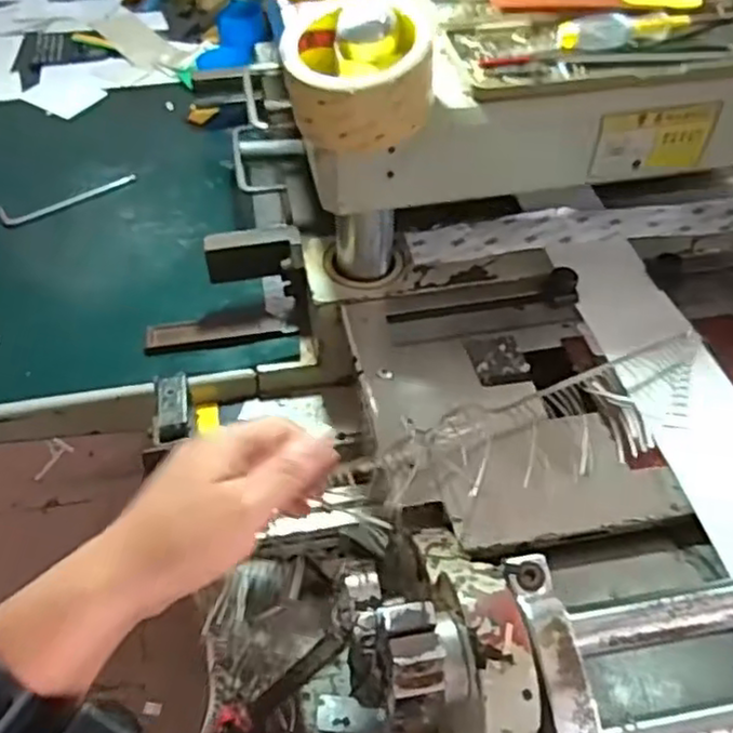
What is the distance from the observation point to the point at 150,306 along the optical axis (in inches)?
25.37

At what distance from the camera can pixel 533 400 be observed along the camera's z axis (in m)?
0.494

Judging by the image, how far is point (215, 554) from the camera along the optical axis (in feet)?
1.202

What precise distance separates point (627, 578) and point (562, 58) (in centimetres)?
33.4

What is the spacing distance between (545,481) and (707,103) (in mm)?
279

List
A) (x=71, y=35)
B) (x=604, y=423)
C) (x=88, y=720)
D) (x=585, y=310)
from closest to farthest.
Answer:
(x=88, y=720), (x=604, y=423), (x=585, y=310), (x=71, y=35)

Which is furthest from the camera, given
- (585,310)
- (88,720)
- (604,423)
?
(585,310)

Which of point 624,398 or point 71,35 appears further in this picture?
point 71,35

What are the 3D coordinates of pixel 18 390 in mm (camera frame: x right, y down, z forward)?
(-288, 20, 598)

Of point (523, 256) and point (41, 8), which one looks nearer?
point (523, 256)

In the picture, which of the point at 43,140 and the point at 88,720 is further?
the point at 43,140

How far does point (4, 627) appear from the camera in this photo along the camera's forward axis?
336 millimetres

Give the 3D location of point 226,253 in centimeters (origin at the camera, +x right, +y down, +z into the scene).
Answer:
(-11.6, -9.4, 60.0)

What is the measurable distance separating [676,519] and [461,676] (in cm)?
18.7

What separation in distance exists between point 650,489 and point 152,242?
48.4 cm

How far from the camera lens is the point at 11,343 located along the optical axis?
24.35 inches

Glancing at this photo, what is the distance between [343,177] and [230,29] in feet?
1.863

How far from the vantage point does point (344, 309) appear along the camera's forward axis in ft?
1.859

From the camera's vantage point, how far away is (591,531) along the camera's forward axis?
0.457 meters

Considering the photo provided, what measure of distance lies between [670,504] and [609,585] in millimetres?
65

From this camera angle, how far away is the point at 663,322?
0.548m

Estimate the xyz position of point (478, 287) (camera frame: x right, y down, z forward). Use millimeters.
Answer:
(87, -63, 585)

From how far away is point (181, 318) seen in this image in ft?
2.108
